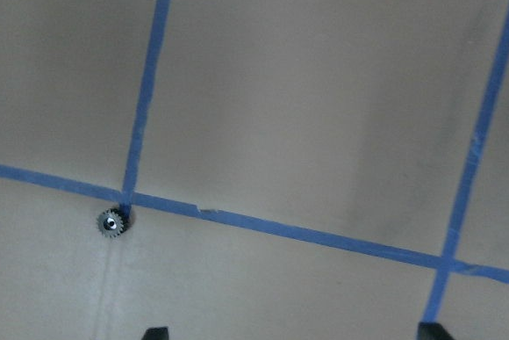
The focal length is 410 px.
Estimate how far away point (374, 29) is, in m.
0.285
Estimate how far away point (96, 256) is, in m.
0.318
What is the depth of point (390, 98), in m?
0.290
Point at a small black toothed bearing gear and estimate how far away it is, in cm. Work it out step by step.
Pixel: (113, 220)
Edge pixels: (100, 230), (124, 214)
Size in the image = √((124 - 100)² + (230 - 214)²) = 29 px
Actual size ≈ 2.3 cm
Depth = focal length × actual size / size in the image = 410 × 2.3 / 29 = 32.5 cm
